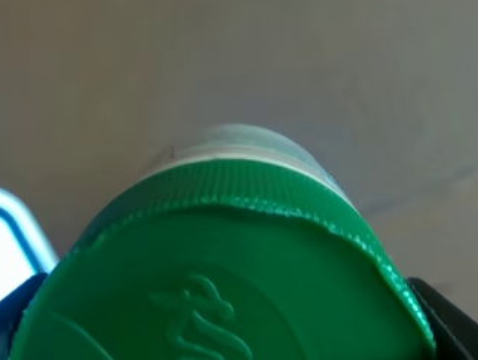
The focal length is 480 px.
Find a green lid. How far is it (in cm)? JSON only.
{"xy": [232, 292], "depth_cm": 6.8}
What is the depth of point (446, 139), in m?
0.220
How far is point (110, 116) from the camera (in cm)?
28.0
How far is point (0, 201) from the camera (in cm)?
20.2
